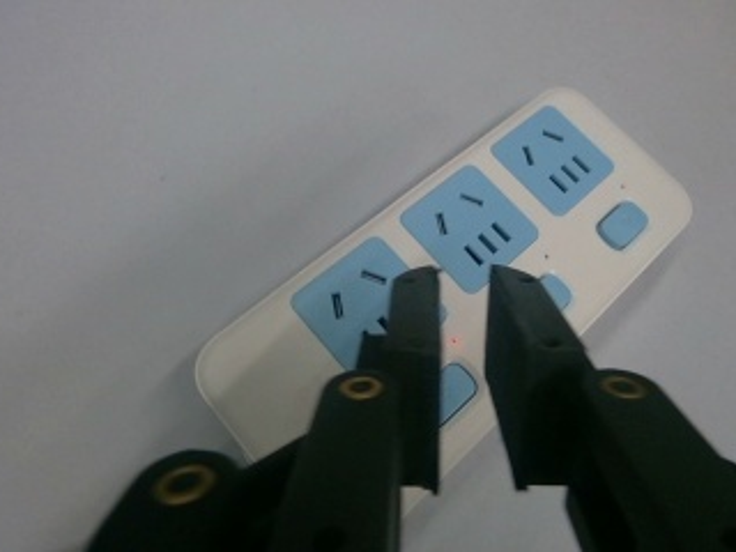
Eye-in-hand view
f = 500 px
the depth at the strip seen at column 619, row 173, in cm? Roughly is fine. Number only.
17
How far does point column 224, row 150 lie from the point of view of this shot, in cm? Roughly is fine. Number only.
20
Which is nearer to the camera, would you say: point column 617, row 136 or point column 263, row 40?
point column 617, row 136
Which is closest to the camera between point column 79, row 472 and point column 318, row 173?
point column 79, row 472
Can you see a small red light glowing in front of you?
Yes, a small red light is glowing between my gripper's fingers.
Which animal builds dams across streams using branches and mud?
Beavers build dams across streams using branches and mud.
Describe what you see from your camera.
I see a white power strip with blue socket panels and blue buttons lying diagonally on a plain, pale surface. My dark gripper fingers reach in from the bottom and cover part of it.
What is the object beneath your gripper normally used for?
Plugging in several electrical devices
